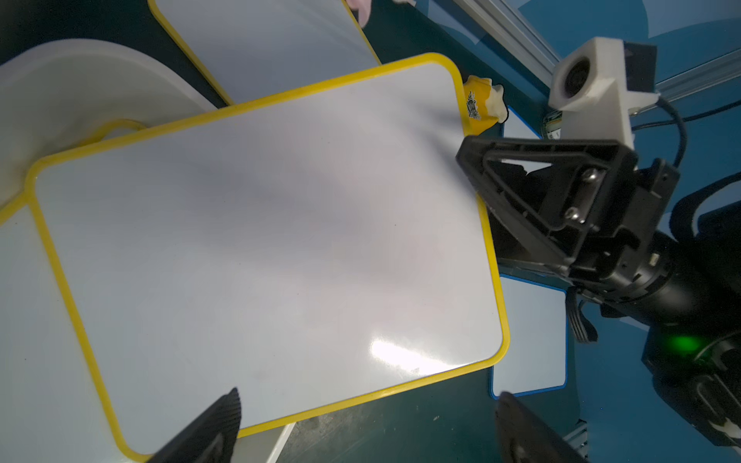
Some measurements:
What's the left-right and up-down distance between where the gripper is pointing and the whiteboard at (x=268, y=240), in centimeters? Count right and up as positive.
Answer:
[-6.6, +1.1]
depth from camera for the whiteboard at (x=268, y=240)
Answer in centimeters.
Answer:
17.6
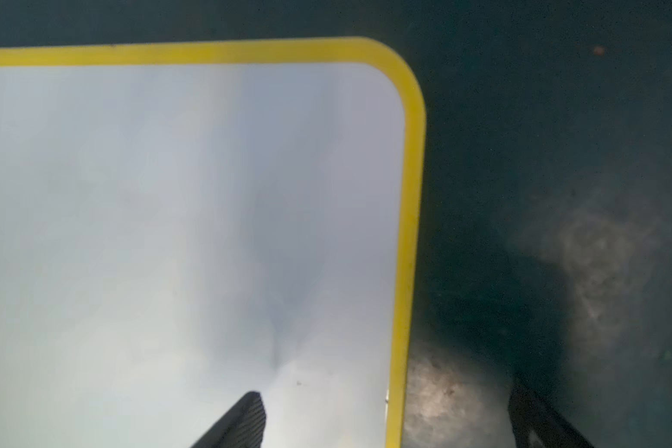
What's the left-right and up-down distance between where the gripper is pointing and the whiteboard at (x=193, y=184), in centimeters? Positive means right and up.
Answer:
[-7.1, +5.8]
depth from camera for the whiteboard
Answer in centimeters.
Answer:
11.0
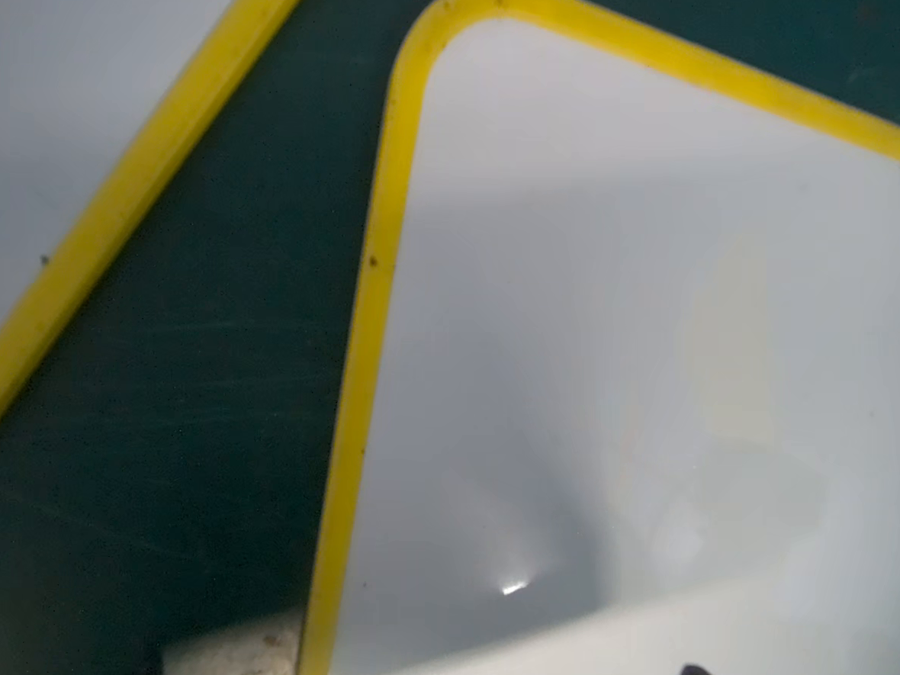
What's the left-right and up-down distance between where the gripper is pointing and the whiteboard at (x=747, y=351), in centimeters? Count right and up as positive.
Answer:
[+7.1, +4.3]
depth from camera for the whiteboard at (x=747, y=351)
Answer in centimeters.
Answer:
11.0
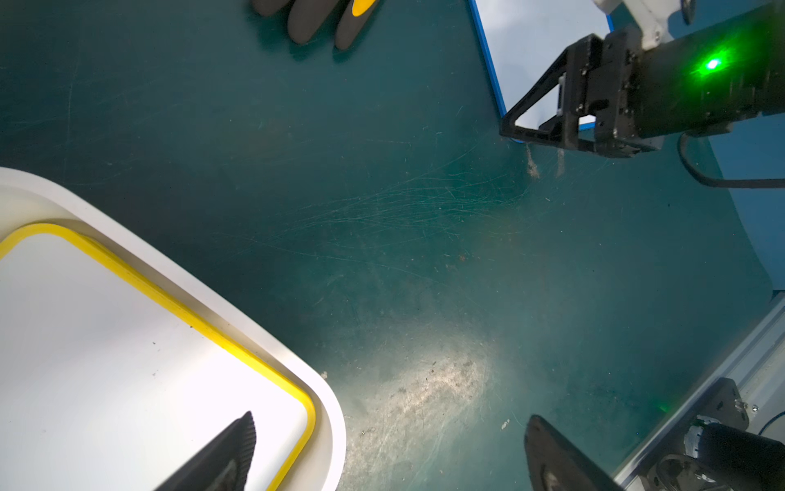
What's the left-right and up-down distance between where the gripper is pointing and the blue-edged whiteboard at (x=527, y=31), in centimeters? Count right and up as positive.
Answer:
[+16.1, +16.3]
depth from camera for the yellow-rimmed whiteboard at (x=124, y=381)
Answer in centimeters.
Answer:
18.8
